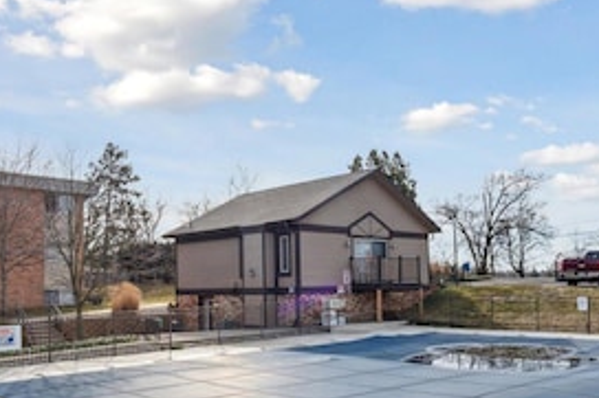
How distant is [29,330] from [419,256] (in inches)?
741

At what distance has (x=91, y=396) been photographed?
10799mm

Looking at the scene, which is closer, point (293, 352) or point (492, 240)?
point (293, 352)

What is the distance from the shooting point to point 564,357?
50.3 feet

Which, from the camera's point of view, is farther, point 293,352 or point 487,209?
point 487,209

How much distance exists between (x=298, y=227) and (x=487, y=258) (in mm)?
28921

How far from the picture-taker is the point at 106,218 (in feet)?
90.1

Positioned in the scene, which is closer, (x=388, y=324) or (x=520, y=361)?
(x=520, y=361)

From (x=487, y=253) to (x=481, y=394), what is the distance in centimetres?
4108

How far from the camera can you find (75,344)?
57.3 ft

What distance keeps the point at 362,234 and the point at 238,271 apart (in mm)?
5936

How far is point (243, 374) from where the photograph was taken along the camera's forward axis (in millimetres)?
13143

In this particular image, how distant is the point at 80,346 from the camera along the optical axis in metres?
17.3

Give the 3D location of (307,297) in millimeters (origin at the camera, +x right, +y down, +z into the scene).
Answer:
(331, 4228, 25278)

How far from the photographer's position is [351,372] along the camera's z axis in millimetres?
13150

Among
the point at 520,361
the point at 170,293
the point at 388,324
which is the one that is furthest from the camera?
the point at 170,293

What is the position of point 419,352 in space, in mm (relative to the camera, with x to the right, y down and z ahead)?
(3306, 4290, 16498)

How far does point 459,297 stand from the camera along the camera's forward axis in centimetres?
2854

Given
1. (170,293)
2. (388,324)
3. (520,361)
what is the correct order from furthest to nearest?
(170,293), (388,324), (520,361)

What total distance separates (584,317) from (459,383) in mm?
14057

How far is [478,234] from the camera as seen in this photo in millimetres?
49859

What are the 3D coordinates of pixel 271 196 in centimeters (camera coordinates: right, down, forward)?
(-136, 3, 3066)

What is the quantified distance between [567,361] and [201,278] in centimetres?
1828
